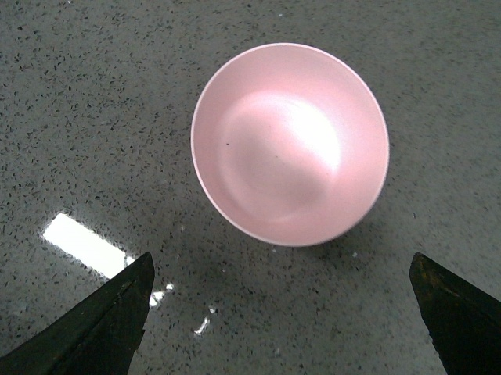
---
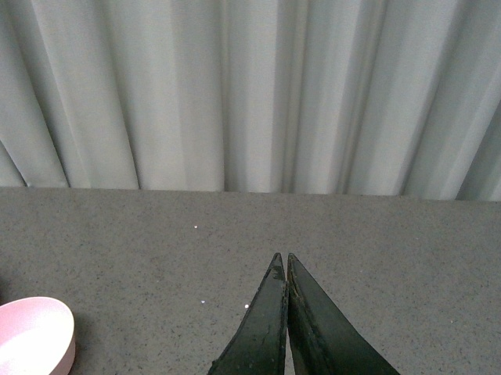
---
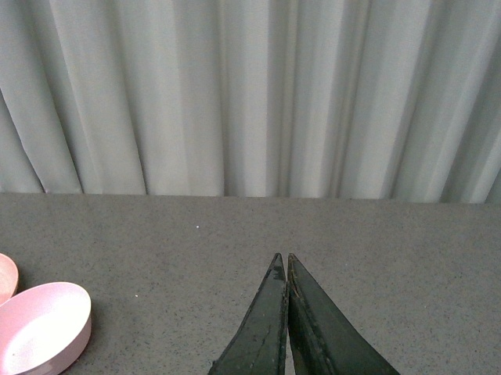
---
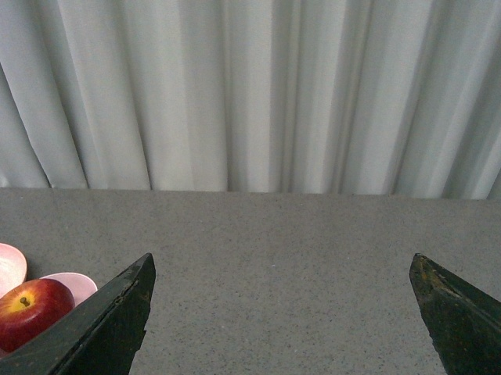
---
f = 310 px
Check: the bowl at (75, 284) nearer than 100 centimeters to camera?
Yes.
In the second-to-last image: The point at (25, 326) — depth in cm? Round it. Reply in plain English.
About 40 centimeters from the camera.
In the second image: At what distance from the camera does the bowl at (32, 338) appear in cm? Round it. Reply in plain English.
36 centimeters or so.
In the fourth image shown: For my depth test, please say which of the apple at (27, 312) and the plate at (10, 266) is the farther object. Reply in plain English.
I'd go with the plate.
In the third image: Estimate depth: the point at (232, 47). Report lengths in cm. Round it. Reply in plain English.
About 56 centimeters from the camera.
